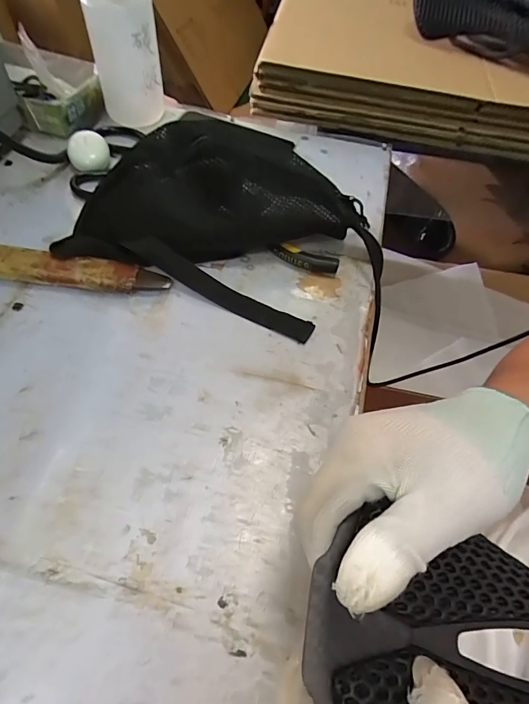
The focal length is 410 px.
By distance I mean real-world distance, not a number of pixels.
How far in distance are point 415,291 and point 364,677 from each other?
0.835 meters

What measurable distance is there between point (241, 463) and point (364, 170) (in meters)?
0.412

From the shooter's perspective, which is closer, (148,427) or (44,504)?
(44,504)

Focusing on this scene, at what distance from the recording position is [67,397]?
33.7cm

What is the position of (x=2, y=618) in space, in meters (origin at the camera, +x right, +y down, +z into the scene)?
(-0.162, 0.165, 0.251)

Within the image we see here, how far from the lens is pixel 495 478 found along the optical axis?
0.190 meters

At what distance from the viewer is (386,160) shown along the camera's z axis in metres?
0.554

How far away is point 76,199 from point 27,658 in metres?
0.434

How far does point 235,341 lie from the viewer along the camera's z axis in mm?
383

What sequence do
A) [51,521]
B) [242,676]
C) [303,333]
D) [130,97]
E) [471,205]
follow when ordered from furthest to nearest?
1. [471,205]
2. [130,97]
3. [303,333]
4. [51,521]
5. [242,676]

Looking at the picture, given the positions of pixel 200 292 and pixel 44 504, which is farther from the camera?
pixel 200 292

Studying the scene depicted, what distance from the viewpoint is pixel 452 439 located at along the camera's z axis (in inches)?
7.66

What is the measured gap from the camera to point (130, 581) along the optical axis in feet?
0.875

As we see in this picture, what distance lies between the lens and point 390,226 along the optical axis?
3.050 ft

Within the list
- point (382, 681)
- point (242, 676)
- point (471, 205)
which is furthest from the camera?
point (471, 205)

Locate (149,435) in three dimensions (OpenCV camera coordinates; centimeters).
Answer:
(-9.1, 6.6, 32.5)

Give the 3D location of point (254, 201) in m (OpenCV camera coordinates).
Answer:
(-0.011, -0.155, 0.428)

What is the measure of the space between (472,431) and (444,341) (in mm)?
750

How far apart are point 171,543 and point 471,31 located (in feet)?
2.345

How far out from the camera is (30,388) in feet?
1.113

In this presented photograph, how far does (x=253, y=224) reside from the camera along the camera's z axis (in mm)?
435

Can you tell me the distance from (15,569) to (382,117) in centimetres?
63.2

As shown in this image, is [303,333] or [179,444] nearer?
[179,444]
